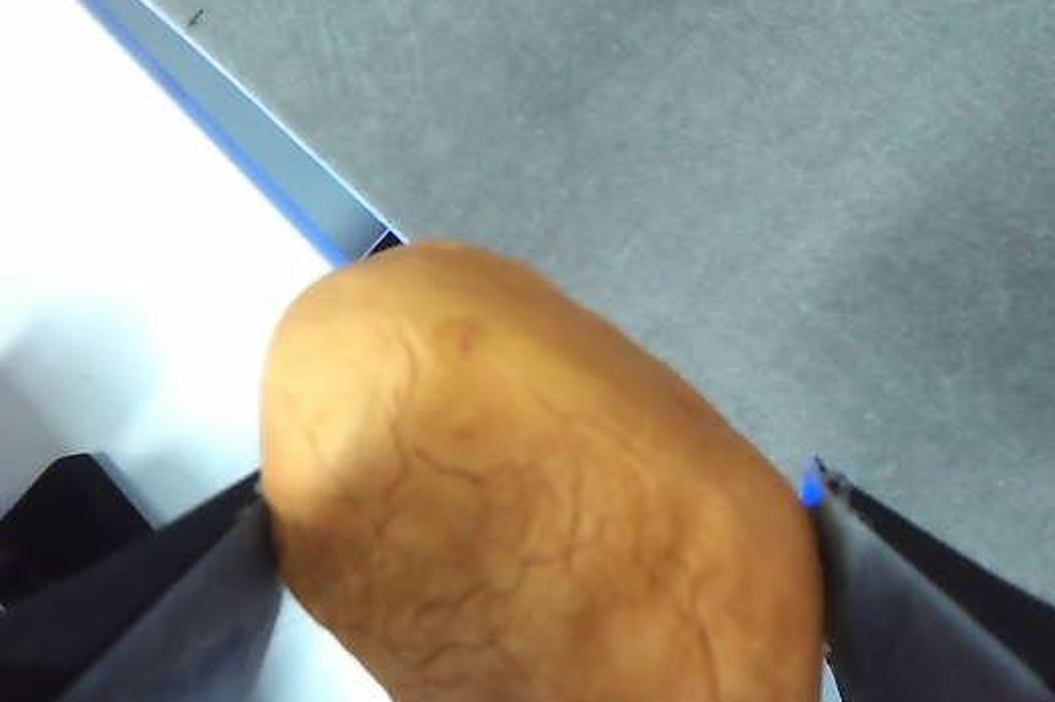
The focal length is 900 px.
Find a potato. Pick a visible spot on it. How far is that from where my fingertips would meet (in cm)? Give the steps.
Where the fingertips would meet: at (562, 485), depth ≈ 13.4 cm
Potato: at (538, 517), depth ≈ 9.9 cm
Forward = object depth - fingertip depth = 9.9 - 13.4 = -3.5 cm
Right of the fingertips ≈ -0.3 cm
Down from the fingertips ≈ -0.3 cm
Distance = √(forward² + right² + down²) = √((-3.5)² + (-0.3)² + (-0.3)²) = 3.5 cm
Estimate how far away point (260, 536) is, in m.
0.111
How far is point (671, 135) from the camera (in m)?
0.325
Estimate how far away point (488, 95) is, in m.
0.341
